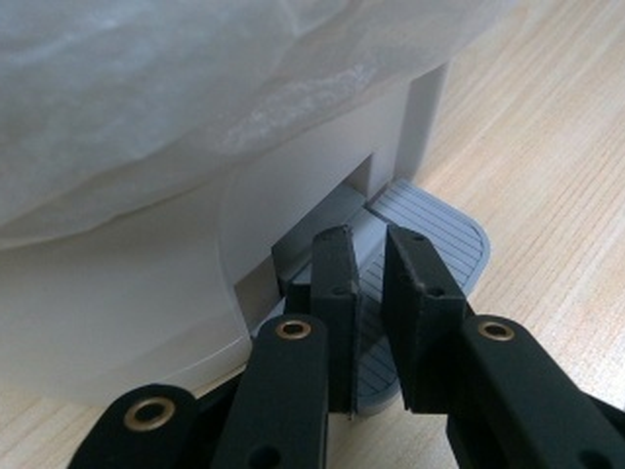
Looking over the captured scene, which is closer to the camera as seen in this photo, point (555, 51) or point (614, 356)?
point (614, 356)

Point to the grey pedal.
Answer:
(434, 229)

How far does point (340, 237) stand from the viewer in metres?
0.093

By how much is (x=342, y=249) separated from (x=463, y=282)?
3.5 cm

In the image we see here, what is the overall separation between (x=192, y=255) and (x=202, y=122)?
1.23 inches

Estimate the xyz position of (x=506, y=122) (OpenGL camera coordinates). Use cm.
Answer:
(8.0, 4.6, -17.0)

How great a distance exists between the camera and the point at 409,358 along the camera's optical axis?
7.3 centimetres

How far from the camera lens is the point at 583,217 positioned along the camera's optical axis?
0.456ft

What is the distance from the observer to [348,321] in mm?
72

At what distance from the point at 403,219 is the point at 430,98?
0.034 metres

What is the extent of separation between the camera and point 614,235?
0.134 meters

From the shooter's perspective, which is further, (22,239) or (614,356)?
(614,356)

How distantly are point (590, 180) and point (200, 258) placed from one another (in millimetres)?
146

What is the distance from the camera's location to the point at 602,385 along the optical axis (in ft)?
0.349

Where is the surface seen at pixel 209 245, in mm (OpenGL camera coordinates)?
(-15, -2, -65)

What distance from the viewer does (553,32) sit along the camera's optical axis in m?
0.208

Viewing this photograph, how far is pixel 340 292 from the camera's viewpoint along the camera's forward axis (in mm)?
74

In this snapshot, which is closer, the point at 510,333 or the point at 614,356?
the point at 510,333
